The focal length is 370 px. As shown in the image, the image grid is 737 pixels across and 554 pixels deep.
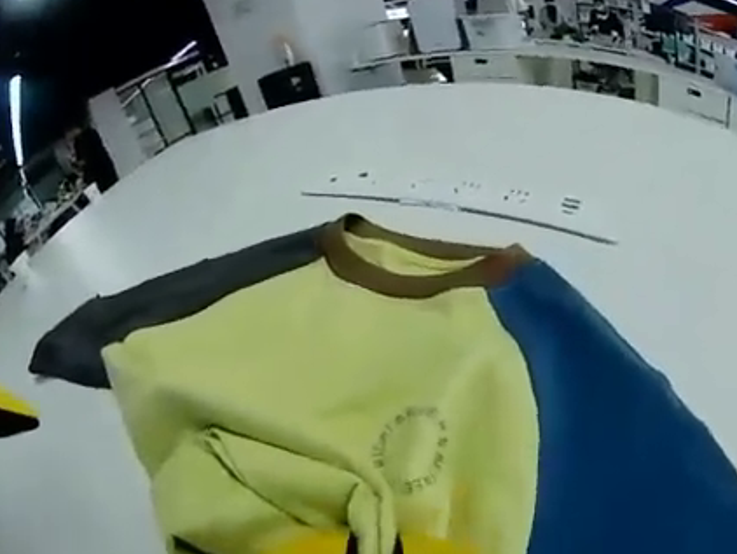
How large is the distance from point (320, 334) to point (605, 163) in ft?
1.07

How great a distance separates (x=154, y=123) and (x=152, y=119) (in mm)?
75

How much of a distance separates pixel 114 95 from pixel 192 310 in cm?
649.4

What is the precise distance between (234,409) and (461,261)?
151mm

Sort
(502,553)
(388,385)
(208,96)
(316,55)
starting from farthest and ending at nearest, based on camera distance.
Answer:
(208,96) → (316,55) → (388,385) → (502,553)

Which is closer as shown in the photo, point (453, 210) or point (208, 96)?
point (453, 210)

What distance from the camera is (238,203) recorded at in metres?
0.43

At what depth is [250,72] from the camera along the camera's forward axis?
8.497 ft

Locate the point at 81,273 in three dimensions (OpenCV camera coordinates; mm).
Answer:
(-475, -36, 482)

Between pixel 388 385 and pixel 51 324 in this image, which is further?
pixel 51 324

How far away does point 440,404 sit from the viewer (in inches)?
5.14

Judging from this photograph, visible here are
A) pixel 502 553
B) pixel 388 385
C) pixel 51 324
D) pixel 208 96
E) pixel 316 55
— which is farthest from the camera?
pixel 208 96

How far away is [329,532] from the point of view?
9.0 cm

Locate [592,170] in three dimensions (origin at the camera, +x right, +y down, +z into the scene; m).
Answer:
(0.211, -0.114, 0.299)

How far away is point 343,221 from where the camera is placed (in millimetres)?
274

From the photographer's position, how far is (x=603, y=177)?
285mm

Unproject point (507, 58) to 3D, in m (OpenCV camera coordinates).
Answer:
(0.739, -1.256, 1.688)

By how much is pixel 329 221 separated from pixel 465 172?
136 millimetres

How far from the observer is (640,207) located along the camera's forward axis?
23.8cm

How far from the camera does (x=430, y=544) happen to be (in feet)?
0.27

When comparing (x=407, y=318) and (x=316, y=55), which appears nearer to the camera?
(x=407, y=318)

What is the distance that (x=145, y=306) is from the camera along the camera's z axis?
0.28 meters

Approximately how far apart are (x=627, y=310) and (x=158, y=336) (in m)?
0.29
